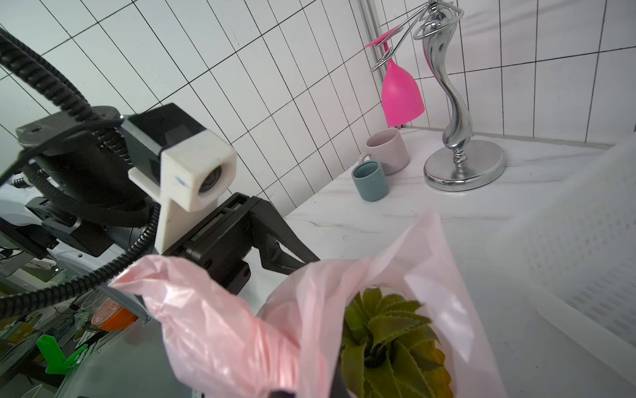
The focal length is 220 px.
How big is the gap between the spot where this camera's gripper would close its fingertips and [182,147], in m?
0.098

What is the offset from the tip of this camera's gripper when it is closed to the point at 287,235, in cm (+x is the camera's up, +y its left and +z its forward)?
(2.2, 1.8, 9.3)

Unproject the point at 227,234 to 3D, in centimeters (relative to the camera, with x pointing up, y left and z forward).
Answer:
(-2.5, 6.0, 16.5)

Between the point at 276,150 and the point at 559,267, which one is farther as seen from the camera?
the point at 276,150

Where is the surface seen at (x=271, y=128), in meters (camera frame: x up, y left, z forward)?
(0.196, 0.110, 0.662)

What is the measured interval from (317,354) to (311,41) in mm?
728

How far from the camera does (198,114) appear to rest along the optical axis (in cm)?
57.8

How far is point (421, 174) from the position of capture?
0.546 meters

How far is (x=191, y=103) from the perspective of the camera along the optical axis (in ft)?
1.850

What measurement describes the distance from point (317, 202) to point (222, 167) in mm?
570

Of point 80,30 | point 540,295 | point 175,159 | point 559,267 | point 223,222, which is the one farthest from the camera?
point 80,30

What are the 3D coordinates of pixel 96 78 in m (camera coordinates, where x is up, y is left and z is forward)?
(0.243, 0.457, 0.479)

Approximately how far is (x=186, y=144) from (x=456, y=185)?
49.8 cm

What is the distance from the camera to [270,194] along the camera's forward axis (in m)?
0.726

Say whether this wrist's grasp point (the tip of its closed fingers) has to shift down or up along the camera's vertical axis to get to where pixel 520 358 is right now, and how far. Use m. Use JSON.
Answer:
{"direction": "down", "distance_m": 0.112}

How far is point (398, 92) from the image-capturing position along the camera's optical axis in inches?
18.59

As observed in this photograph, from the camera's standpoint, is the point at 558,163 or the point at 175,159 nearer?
the point at 175,159

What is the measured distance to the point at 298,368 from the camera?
65 mm

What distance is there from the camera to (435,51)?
38.1 cm

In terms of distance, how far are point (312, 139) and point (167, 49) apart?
42.3cm

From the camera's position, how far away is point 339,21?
2.119 feet

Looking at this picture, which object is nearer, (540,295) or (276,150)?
(540,295)

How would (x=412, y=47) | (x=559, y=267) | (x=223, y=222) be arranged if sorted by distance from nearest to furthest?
(x=223, y=222), (x=559, y=267), (x=412, y=47)

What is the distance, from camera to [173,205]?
0.130 m

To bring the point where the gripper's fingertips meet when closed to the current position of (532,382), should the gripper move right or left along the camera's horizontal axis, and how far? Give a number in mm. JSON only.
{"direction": "right", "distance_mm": 228}

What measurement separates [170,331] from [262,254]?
0.122 metres

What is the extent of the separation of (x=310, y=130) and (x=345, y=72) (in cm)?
20.2
